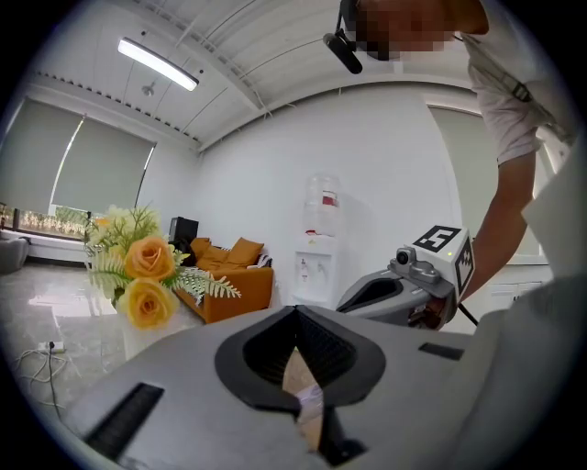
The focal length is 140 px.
Does the camera see the spot at pixel column 203, row 266 from a shorter distance than the spot at pixel column 353, row 250? Yes or no?
Answer: No
Does the camera see the spot at pixel column 299, row 195 from a shorter distance than the spot at pixel column 214, row 141? Yes or no?
Answer: Yes
Does the camera see the spot at pixel column 412, row 289 from a shorter distance than the spot at pixel column 189, row 309? Yes or no?
Answer: Yes
From the viewpoint of this shot, is the spot at pixel column 265, row 243 under 0.7 m away? Yes or no?
Answer: No
